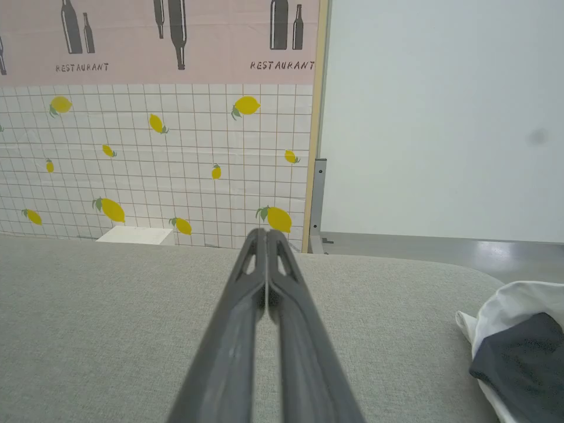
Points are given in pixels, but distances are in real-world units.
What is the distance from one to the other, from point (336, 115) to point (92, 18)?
31.64 inches

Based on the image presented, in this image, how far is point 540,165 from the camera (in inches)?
41.98

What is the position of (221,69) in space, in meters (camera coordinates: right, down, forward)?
(-0.171, -0.405, 0.804)

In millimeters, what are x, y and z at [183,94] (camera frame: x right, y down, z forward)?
(-293, -349, 833)

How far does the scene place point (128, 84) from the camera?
82.4cm

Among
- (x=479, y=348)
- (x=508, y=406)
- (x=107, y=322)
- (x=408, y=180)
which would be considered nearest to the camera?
(x=508, y=406)

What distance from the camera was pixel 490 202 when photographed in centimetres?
112.4

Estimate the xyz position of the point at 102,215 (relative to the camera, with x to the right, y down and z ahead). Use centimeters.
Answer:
(-66.1, 1.7, 100.5)

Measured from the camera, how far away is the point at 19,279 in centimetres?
35.3

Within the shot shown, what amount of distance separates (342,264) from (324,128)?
692 mm

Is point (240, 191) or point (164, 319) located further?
point (240, 191)

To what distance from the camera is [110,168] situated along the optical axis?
0.932m

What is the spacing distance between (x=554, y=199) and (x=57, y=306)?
1497 mm

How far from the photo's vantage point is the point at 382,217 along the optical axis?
116.5 centimetres

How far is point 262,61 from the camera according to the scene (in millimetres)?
794

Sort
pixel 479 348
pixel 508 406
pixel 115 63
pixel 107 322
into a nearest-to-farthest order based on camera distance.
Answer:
pixel 508 406, pixel 479 348, pixel 107 322, pixel 115 63

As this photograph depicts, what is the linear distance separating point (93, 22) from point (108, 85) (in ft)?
0.560

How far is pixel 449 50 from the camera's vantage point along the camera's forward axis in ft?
3.069

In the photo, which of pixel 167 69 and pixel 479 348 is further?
pixel 167 69

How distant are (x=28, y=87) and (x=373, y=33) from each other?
1112 millimetres

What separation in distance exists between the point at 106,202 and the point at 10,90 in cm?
46.8

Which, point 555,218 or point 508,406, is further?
point 555,218

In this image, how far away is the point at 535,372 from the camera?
0.717 ft
